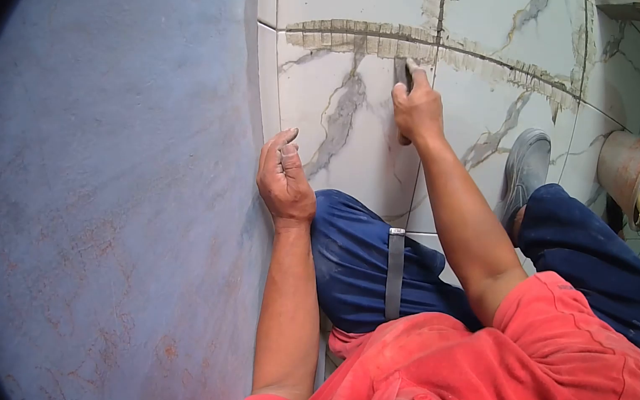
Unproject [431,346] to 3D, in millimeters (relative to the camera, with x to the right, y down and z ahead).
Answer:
(118, 163, 234)

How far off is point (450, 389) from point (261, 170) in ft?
1.049

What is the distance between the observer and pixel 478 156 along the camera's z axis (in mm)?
452

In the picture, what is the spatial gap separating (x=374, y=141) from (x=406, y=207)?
0.158 meters

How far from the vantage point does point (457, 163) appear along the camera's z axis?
32.1 cm

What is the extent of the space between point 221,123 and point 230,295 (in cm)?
19.0

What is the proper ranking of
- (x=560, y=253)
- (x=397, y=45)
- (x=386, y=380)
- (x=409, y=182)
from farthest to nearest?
(x=409, y=182) > (x=397, y=45) > (x=560, y=253) > (x=386, y=380)

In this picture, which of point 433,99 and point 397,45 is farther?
point 397,45

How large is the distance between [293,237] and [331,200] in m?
0.090

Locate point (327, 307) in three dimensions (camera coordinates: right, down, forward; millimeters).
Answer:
(8, 177, 403)

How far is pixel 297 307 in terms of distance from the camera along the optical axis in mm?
311

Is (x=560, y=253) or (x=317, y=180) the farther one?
(x=317, y=180)

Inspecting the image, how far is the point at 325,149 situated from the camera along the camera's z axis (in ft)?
1.602

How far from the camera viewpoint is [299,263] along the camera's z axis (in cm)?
33.1

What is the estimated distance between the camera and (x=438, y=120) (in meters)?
0.345

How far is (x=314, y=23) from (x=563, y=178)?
0.677 m

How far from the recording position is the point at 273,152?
330 mm

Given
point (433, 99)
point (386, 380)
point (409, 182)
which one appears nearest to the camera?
point (386, 380)

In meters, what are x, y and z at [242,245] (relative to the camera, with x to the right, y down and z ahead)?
(-0.100, 0.056, 0.317)

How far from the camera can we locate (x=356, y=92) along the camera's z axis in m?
0.430

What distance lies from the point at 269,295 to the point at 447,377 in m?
0.240

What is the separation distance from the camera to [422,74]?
352 millimetres
